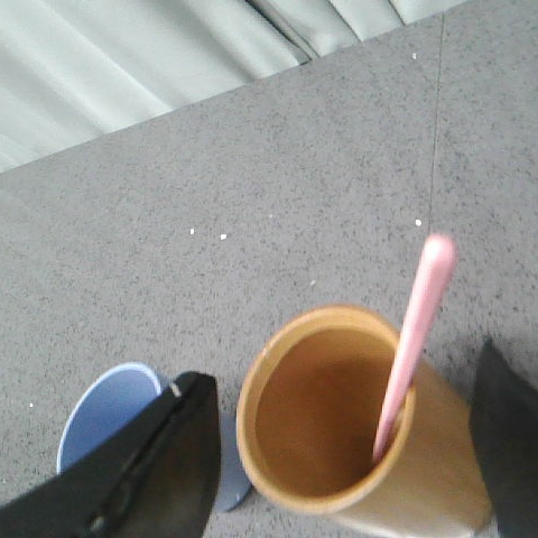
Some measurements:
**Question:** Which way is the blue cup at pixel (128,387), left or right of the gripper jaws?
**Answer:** left

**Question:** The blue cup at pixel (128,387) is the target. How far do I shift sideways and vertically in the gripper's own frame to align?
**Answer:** left by 0.130 meters / down by 0.126 meters

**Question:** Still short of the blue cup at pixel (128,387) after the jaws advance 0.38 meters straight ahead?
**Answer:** no

